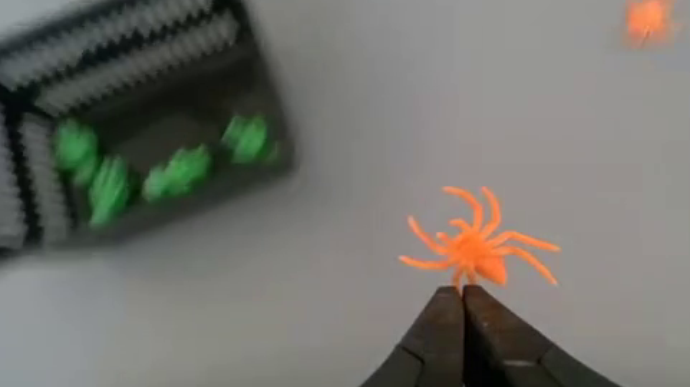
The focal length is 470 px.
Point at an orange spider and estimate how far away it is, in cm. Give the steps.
Location: (650, 25)
Endpoints: (628, 19), (672, 17)
Size in the image = √((672 − 628)² + (19 − 17)²) = 44 px
Actual size ≈ 2.3 cm
Depth = focal length × actual size ÷ size in the image = 470 × 2.3 ÷ 44 = 24.6 cm
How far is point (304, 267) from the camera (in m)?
0.247
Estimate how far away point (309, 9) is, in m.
0.271
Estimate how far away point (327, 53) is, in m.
0.266
